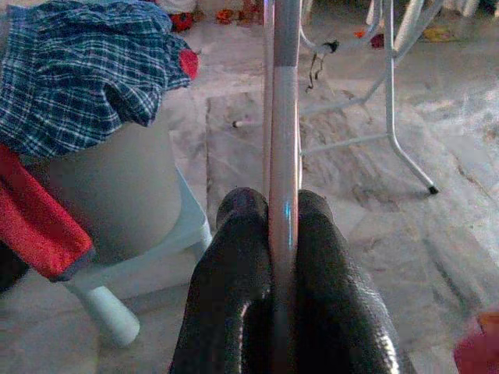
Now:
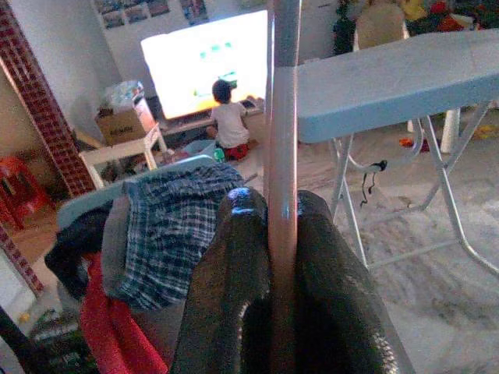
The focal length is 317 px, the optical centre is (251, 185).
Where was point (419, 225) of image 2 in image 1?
[356, 120]
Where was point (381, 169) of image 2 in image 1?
[332, 51]
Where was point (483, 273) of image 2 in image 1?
[400, 166]
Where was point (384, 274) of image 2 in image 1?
[316, 162]
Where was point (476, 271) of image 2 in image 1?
[396, 164]
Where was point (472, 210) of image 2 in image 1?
[405, 110]
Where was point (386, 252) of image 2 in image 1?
[321, 142]
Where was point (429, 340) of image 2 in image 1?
[344, 219]
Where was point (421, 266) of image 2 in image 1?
[350, 156]
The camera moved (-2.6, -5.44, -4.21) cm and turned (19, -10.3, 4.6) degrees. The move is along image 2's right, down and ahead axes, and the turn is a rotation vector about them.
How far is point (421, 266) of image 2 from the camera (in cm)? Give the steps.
In image 1: (350, 156)
Lens distortion: small
Without the rotation = (350, 156) rotated by (-19, 10.3, -4.6) degrees = (422, 253)
Shift in y = 253 - 266 = -13 px
Pixels from centre = 253 - 185 = 68 px
Depth = (focal length * move down - pixels from centre * move ahead) / shift = (317 * (-5.44) - 68 * (-4.21)) / (-13) = (-1724.48 - (-286.28)) / (-13) = -1438.2 / (-13) = 110.6 cm
